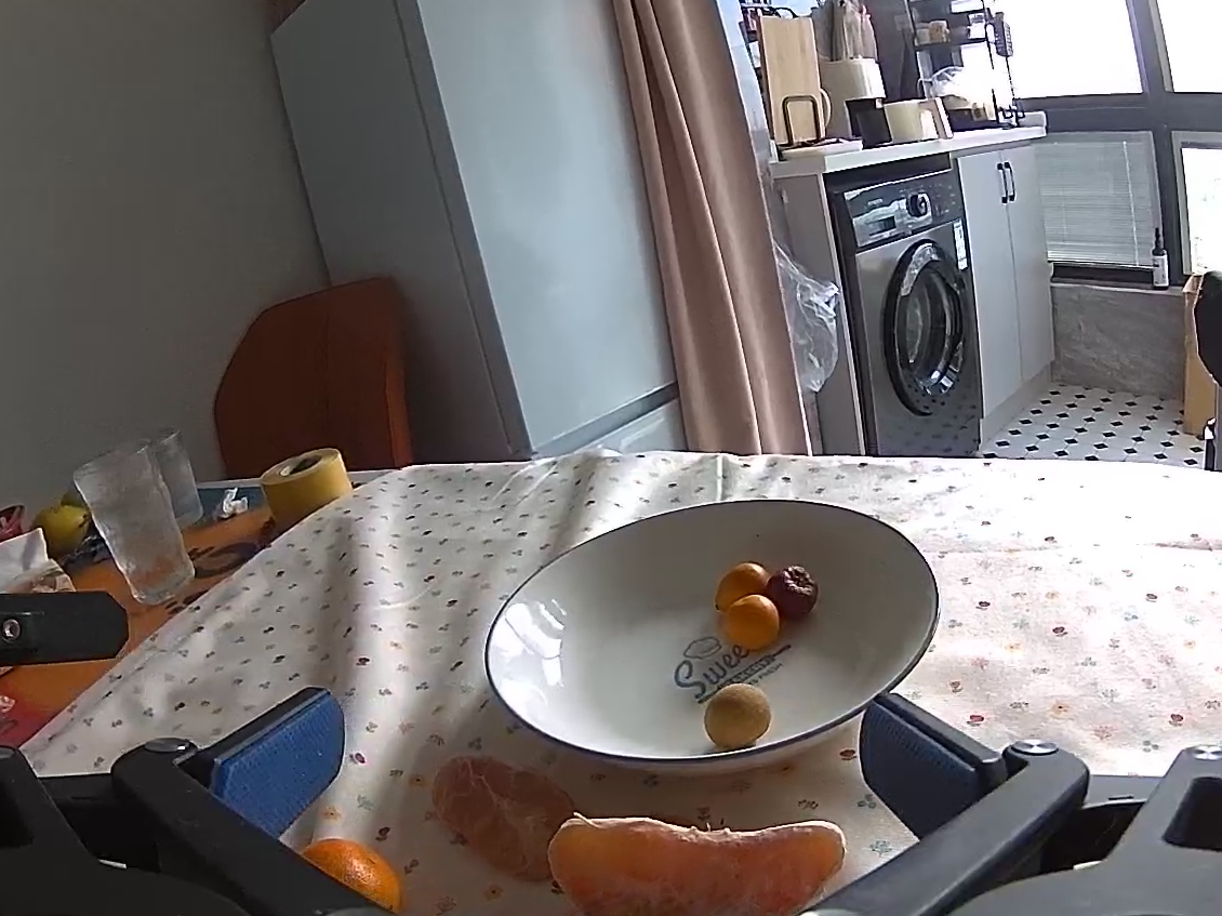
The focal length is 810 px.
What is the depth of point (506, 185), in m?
1.114
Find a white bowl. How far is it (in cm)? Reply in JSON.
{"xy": [574, 642], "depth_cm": 39.9}
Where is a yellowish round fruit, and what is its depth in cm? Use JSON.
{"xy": [738, 716], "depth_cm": 30.6}
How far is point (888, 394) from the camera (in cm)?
180.2
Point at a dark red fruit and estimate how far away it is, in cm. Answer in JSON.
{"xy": [794, 593], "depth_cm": 37.7}
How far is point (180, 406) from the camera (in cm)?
134.4
